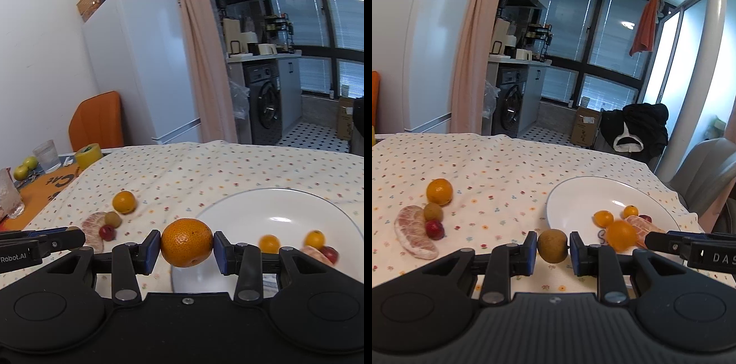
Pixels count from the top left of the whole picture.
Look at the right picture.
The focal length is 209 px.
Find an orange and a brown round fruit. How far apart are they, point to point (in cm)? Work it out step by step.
Orange: at (439, 191), depth ~ 24.9 cm
Brown round fruit: at (552, 245), depth ~ 13.5 cm
Gap across the image ~ 15.7 cm
Depth gap = 24.9 - 13.5 = 11.4 cm
Distance = sqrt(gap across the image**2 + depth gap**2) = sqrt(15.7**2 + 11.4**2) = 19.4 cm
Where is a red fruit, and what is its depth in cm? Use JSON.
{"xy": [434, 229], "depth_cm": 20.8}
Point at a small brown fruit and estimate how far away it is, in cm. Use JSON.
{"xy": [434, 211], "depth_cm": 22.5}
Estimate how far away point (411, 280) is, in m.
0.058
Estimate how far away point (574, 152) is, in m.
0.511
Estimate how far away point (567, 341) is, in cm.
4.2
